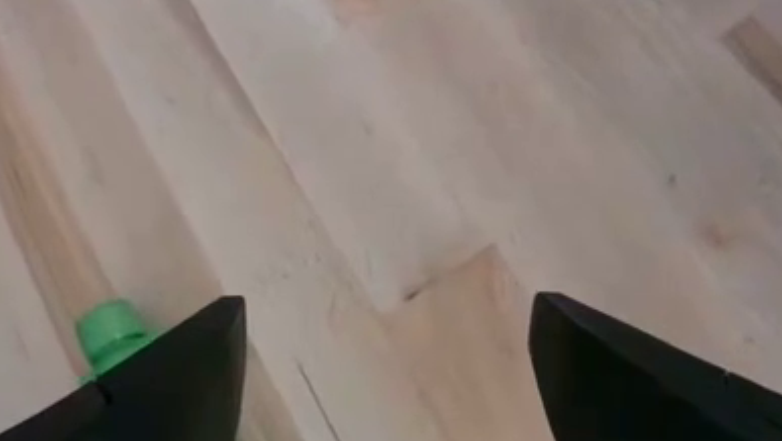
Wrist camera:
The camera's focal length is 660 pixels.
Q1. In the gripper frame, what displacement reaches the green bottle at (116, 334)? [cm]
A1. 9.0 centimetres left, 6.4 centimetres down, 10.7 centimetres forward

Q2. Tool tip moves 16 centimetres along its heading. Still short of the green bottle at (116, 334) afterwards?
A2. no

